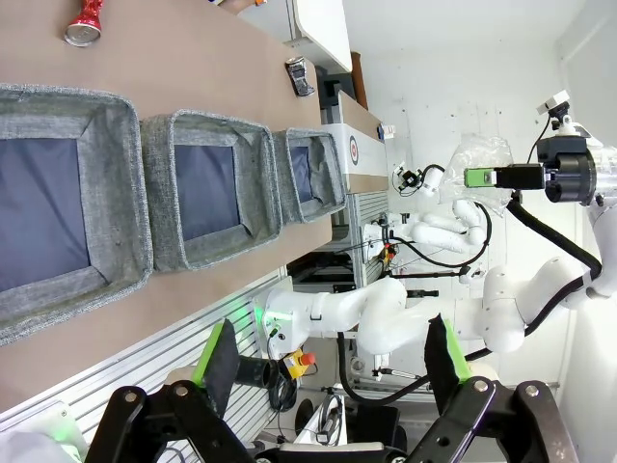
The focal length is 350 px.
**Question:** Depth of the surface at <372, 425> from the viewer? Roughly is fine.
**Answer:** 2.3 metres

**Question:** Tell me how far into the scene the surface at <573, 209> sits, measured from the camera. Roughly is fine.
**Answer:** 2.8 metres

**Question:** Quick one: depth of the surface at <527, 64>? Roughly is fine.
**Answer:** 2.7 metres

